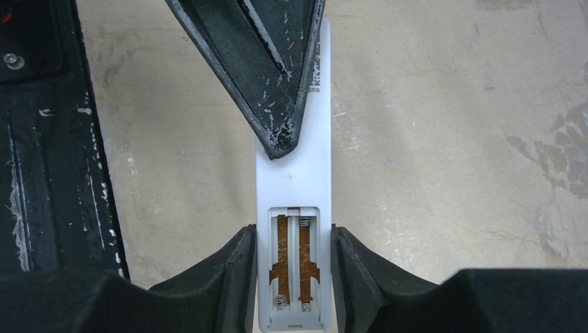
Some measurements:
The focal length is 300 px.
depth at pixel 519,224 = 274 millimeters
distance from the remote @ 305,174 to pixel 371,259 = 54 millimeters
point-to-point distance pixel 572,183–pixel 326,253 = 297 millimeters
which nearer the remote @ 305,174 vs pixel 371,259 = Pixel 371,259
pixel 171,107 to pixel 519,224 straight line = 334 millimeters
pixel 572,183 depth (from camera) = 289 millimeters
estimated depth of pixel 326,253 = 136 millimeters
